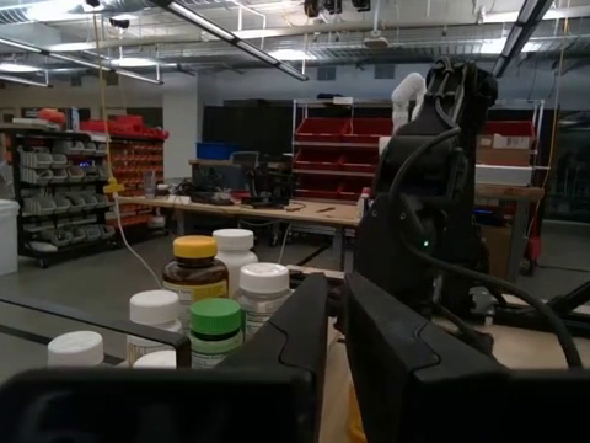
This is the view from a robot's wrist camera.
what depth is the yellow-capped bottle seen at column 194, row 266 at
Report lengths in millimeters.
438 mm

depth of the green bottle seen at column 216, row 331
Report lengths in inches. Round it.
13 in

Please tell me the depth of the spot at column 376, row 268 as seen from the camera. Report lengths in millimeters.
333 mm

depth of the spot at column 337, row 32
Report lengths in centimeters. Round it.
459 cm

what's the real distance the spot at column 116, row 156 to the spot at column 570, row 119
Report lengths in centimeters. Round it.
537 cm

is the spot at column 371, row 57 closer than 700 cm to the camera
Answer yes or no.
Yes

